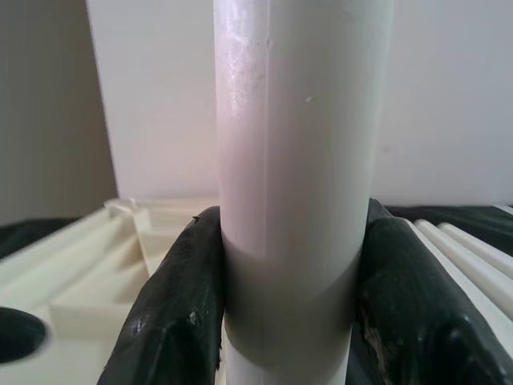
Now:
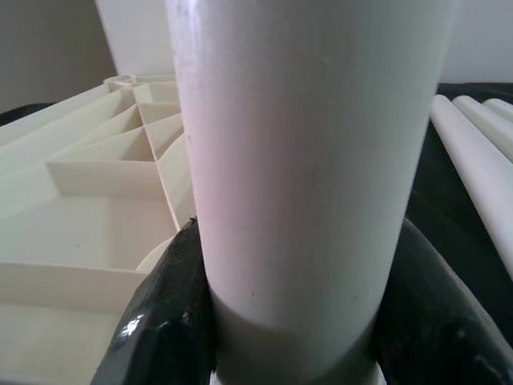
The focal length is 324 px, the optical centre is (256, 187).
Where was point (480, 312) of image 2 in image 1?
on the gripper
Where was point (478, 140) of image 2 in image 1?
hidden
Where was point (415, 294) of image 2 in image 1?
on the gripper
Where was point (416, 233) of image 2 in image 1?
on the gripper
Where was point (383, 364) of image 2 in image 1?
on the gripper
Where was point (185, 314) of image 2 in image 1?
on the gripper
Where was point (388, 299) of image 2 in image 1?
on the gripper
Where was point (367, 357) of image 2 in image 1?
on the gripper
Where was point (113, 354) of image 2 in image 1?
on the gripper
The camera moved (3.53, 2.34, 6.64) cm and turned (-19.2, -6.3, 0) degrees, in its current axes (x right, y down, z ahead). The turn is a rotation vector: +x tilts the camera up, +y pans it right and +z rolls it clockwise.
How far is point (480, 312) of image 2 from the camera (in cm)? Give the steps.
Match in image 1: it moves with the camera, so can't triangulate
Estimated depth ≈ 5.6 cm
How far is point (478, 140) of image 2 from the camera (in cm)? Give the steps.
Match in image 1: hidden, so can't triangulate
Estimated depth ≈ 34.1 cm
